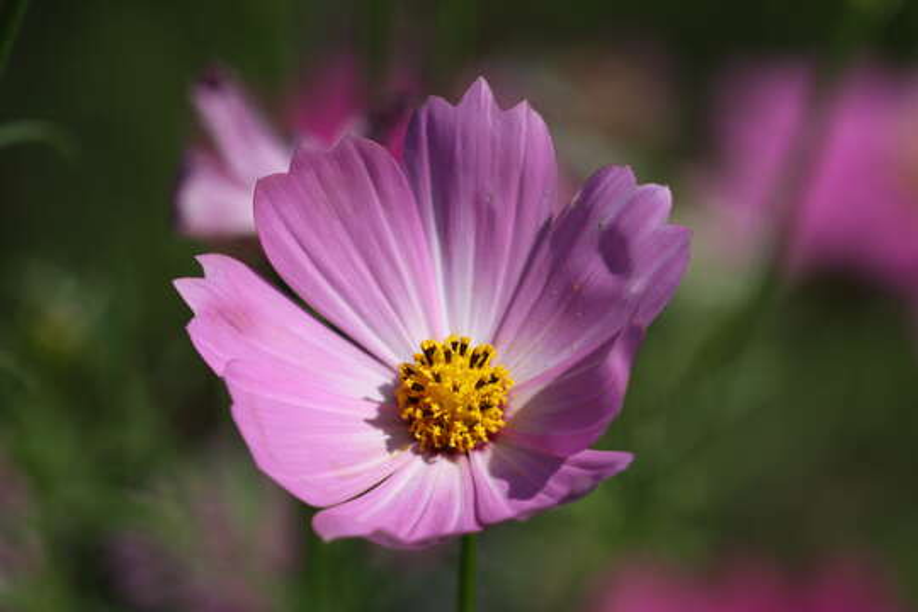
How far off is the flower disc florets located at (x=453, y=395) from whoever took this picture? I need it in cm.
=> 25.8cm.
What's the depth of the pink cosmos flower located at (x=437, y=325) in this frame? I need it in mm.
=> 273mm.
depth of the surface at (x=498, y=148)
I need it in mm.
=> 254mm.
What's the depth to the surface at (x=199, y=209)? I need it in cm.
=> 27.8cm.
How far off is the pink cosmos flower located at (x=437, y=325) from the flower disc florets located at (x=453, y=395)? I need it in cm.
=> 1.7cm.
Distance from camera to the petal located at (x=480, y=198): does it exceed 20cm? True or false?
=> True.
